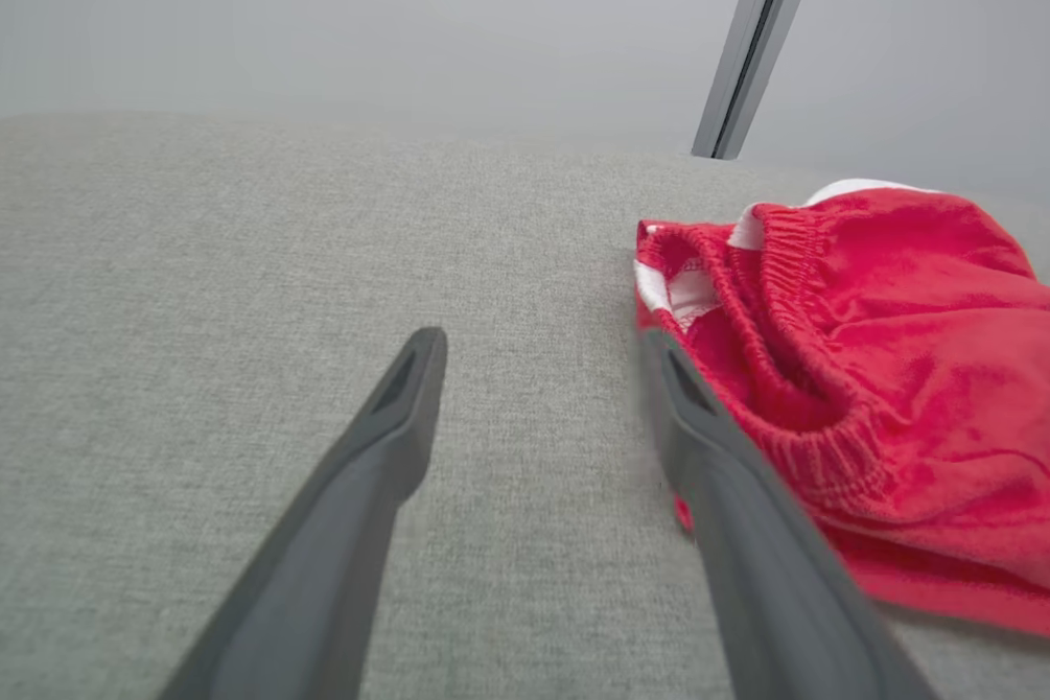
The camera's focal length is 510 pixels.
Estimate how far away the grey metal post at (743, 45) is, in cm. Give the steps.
Physical size ≈ 6.3 cm
Edge pixels: (726, 39), (775, 58)
Size in the image = √((775 - 726)² + (58 - 39)²) = 53 px
Depth = focal length × physical size / size in the image = 510 × 6.3 / 53 = 60.6 cm
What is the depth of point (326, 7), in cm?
55.2
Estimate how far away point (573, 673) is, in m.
0.12
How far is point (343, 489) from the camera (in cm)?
6.8
